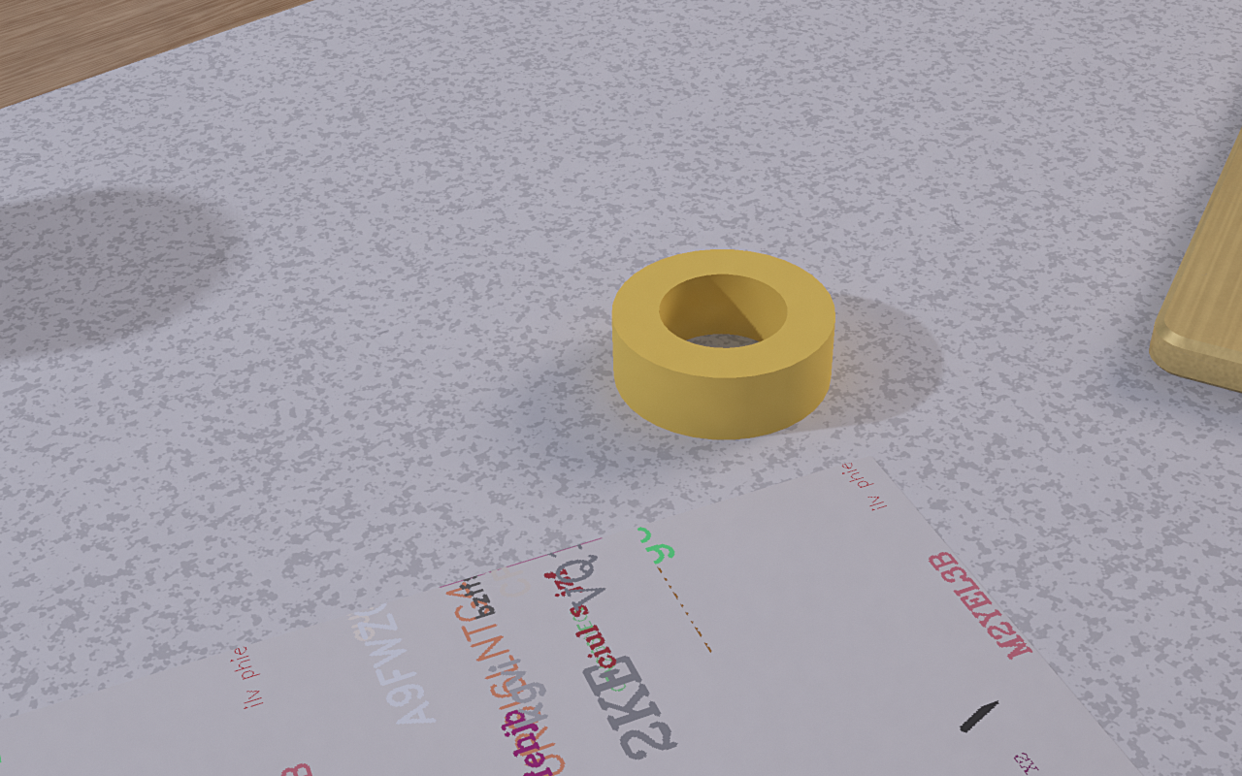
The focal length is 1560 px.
How far does the camera sit from the spot at pixel <785, 404>, in meters? Round it.
=> 0.38
What's the distance from my viewpoint to the spot at pixel <2, 661>, in meters? Round it.
=> 0.33
What distance separates the spot at pixel <715, 638> from the camera, in meters? Round it.
=> 0.33
How far do you reckon the spot at pixel <590, 738> is from the spot at pixel <837, 300>, in meters? Round it.
=> 0.16
How far into the scene is the spot at pixel <658, 577>, counting from the camera, in meters? Round it.
=> 0.34
